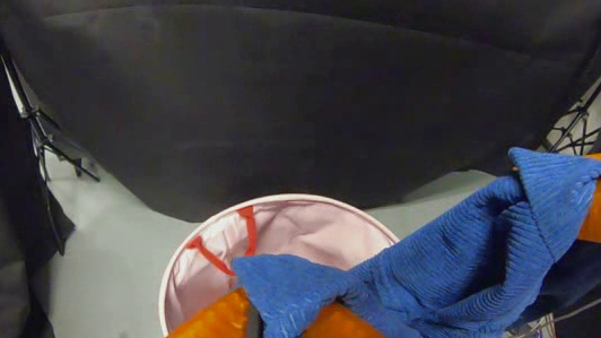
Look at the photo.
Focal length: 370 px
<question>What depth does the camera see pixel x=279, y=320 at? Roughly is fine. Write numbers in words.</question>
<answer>One hundred nine millimetres.</answer>
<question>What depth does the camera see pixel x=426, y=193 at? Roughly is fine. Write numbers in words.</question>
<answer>Eight hundred eleven millimetres.</answer>
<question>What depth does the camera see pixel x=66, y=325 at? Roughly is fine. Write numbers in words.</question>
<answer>Five hundred two millimetres.</answer>
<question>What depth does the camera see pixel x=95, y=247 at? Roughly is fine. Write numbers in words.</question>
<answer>Six hundred sixteen millimetres.</answer>
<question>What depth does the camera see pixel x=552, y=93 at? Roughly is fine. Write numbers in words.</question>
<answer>Six hundred twelve millimetres.</answer>
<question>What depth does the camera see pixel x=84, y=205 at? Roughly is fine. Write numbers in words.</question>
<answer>Six hundred fifty-seven millimetres.</answer>
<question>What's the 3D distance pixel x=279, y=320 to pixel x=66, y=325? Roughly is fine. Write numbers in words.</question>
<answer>Six hundred thirty-three millimetres.</answer>
